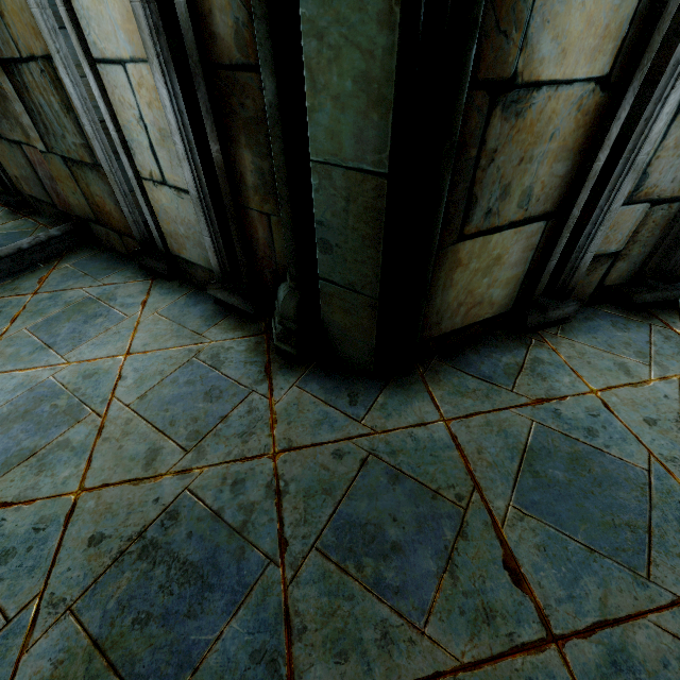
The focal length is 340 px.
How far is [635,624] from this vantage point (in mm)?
1249

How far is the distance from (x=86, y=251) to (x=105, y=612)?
325 centimetres

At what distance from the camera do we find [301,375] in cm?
215

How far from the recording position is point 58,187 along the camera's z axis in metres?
3.27

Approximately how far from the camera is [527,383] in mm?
2072

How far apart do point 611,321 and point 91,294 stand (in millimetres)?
4056

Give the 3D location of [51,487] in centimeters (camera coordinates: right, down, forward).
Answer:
(-140, 72, 165)

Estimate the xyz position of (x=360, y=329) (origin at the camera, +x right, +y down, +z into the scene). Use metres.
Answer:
(0.11, -0.06, 1.88)

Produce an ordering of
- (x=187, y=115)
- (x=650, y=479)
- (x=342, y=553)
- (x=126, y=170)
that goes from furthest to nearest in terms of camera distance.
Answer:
1. (x=126, y=170)
2. (x=187, y=115)
3. (x=650, y=479)
4. (x=342, y=553)

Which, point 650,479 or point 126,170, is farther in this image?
point 126,170

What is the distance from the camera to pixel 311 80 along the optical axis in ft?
4.03

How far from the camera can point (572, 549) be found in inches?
56.1

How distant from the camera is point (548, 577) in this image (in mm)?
1356

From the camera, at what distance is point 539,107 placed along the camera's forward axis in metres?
1.40

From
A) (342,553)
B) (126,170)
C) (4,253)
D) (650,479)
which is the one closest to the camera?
(342,553)

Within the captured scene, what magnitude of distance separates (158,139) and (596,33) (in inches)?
87.2

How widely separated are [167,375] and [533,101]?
93.0 inches

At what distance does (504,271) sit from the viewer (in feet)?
6.60

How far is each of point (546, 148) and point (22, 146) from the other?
14.2ft

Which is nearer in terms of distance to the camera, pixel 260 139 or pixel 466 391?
pixel 260 139

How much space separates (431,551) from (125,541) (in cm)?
132

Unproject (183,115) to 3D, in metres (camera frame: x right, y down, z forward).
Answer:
(-0.84, -1.21, 1.83)

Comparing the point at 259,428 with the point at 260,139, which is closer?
the point at 260,139
